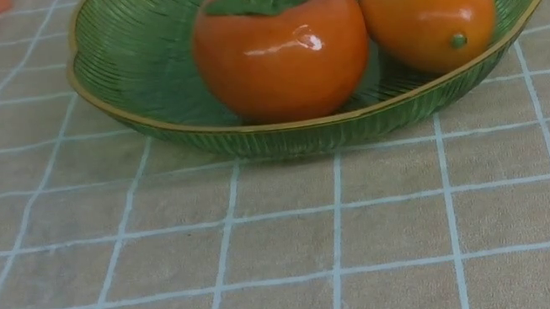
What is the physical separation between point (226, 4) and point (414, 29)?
0.278 feet

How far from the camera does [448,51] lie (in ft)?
1.136

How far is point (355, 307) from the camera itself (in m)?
0.283

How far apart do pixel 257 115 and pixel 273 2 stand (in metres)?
0.050

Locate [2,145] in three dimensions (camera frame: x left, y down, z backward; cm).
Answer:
(14.1, -0.4, -43.1)

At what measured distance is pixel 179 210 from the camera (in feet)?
1.161

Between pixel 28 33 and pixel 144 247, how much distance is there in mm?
246

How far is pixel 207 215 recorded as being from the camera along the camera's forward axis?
0.347 m

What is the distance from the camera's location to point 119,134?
0.414 m

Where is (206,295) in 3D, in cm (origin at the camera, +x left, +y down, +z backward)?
(2.7, 5.6, -30.8)

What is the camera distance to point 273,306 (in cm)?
29.4

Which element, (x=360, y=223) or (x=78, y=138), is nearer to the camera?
(x=360, y=223)

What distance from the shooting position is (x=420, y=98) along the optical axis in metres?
0.323

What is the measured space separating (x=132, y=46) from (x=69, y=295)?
17.0 centimetres

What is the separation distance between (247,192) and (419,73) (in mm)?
108

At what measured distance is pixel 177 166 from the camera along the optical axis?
1.247 ft

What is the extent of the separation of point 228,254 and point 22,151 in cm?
15.3

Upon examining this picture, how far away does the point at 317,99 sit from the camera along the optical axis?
1.132 feet

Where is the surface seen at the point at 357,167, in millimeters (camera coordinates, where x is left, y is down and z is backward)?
(-37, 6, -347)
